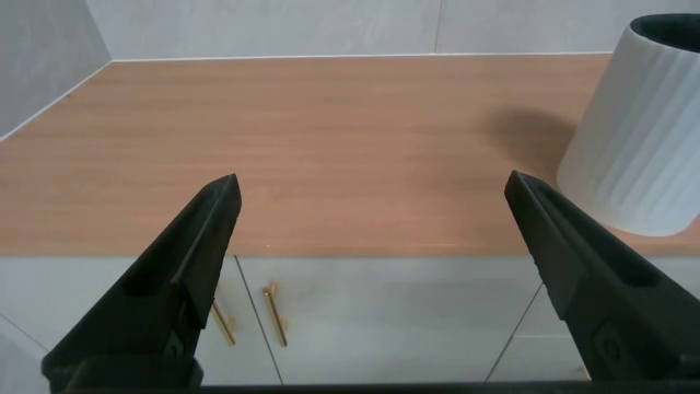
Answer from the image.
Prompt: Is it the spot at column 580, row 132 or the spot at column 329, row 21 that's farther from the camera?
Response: The spot at column 329, row 21.

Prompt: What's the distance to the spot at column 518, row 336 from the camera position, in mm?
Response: About 601 millimeters.

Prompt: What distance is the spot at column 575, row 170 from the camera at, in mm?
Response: About 444 millimeters.

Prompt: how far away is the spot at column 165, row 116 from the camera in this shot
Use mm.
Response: About 650 millimeters.

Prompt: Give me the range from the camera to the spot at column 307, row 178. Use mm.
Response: About 507 millimeters.

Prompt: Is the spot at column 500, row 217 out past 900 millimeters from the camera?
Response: No.

